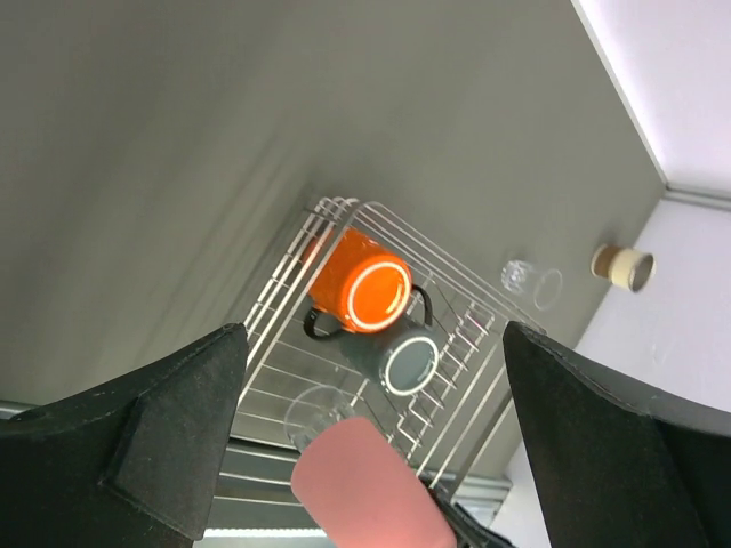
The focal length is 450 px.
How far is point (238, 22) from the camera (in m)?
0.385
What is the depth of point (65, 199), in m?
0.359
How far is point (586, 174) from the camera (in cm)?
74.8
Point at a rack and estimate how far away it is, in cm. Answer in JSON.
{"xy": [435, 427], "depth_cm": 74.6}
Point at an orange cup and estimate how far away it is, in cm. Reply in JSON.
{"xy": [361, 285], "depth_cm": 41.5}
